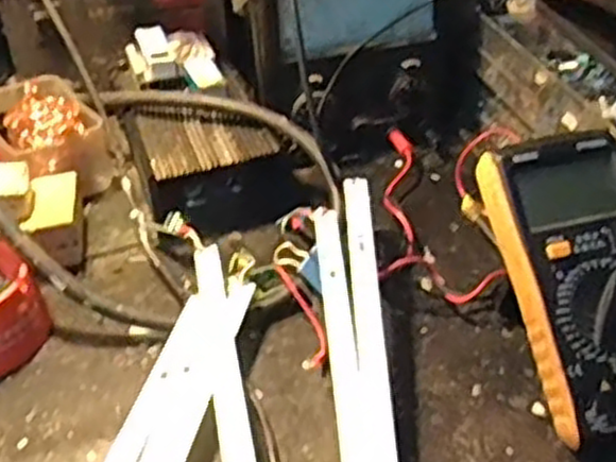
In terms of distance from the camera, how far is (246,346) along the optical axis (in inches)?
20.31

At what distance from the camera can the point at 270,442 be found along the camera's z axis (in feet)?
1.473

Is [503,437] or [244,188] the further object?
[244,188]

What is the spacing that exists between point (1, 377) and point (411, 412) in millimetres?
248

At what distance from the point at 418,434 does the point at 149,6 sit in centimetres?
46.2

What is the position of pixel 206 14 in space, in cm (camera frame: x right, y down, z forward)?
(-9.3, -20.1, 73.7)

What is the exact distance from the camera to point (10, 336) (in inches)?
19.81

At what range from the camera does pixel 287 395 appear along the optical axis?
48.2cm

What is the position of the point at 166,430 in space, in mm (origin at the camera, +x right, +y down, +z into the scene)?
(-74, 104, 438)

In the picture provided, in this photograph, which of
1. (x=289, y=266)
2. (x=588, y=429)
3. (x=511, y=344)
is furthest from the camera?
(x=289, y=266)

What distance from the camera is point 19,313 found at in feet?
1.660

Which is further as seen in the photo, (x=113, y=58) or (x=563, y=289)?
(x=113, y=58)

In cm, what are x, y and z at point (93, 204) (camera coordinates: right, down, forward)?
(-16.5, -2.2, 63.5)

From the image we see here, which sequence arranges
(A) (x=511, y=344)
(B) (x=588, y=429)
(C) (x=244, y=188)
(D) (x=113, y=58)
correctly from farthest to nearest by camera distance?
(D) (x=113, y=58)
(C) (x=244, y=188)
(A) (x=511, y=344)
(B) (x=588, y=429)

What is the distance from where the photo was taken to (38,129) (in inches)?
24.34

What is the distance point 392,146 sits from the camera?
683mm

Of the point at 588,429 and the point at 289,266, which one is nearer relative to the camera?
the point at 588,429

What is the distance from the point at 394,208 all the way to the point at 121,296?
200 millimetres

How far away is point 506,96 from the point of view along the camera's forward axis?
25.03 inches

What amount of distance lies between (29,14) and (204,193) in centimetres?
22.5

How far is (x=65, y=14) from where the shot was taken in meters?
0.697

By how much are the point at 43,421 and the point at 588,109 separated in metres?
0.389

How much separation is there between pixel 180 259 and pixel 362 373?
0.651ft
